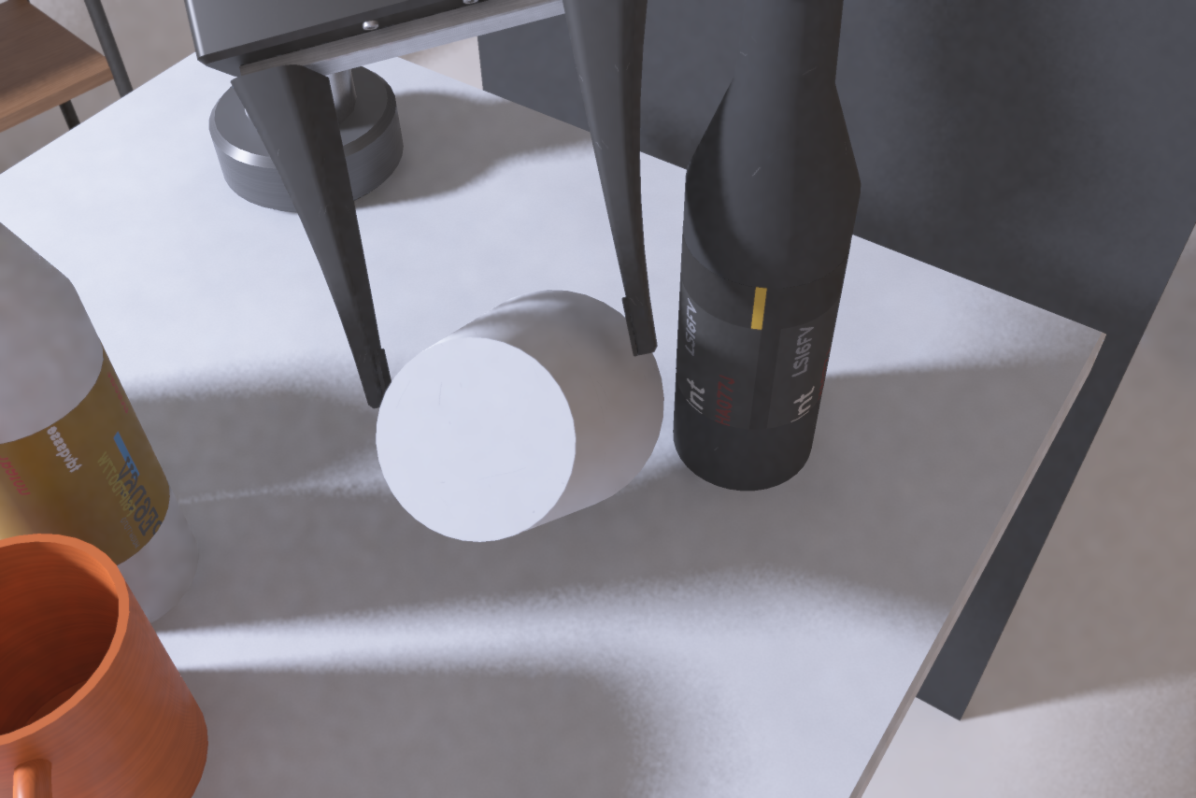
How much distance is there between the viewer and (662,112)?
905mm

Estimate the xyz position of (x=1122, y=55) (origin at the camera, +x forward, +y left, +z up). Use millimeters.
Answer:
(673, -302, 197)

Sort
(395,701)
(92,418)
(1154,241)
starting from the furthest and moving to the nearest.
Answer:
(1154,241)
(395,701)
(92,418)

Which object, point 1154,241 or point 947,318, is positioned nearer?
point 947,318

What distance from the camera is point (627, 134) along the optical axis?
0.37 meters

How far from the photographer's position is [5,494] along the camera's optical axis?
14.88 inches

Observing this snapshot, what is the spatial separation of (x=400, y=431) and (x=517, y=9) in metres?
0.14

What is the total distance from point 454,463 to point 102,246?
1.124ft

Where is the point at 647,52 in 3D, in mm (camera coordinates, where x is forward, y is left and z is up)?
(875, -37, 259)

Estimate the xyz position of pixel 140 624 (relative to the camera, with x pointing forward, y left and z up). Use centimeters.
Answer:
(36.0, 14.1, -6.9)

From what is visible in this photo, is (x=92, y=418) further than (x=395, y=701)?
No

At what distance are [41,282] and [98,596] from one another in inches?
4.22

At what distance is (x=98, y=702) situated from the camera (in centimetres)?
33.8

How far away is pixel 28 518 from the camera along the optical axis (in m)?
0.39

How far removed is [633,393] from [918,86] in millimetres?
457

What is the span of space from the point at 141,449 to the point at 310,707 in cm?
11.1

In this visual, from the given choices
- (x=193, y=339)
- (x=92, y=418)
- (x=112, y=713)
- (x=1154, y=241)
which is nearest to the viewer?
(x=112, y=713)

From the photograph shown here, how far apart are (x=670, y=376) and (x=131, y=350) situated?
251mm

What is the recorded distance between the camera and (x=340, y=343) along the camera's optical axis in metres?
0.55

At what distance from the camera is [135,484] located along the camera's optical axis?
410mm

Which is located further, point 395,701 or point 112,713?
point 395,701

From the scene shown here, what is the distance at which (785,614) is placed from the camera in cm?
44.8

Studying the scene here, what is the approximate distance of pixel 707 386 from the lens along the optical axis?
0.45m
